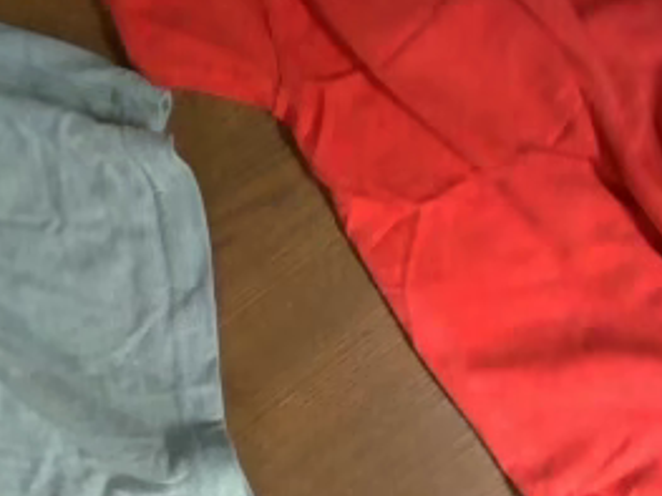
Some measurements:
Query: Let me know the depth of the spot at pixel (164, 147). Use a full sentence.
Result: The camera's distance to the spot at pixel (164, 147) comes out to 0.366 meters.
Query: How far into the scene is the spot at pixel (348, 54), counting from the camera? Use a full sentence.
Result: The z-distance from the camera to the spot at pixel (348, 54) is 0.370 meters.
Query: Checking: how far is the spot at pixel (517, 117) from my camera right now? Use a full sentence.
Result: In camera coordinates, the spot at pixel (517, 117) has a depth of 0.378 meters.
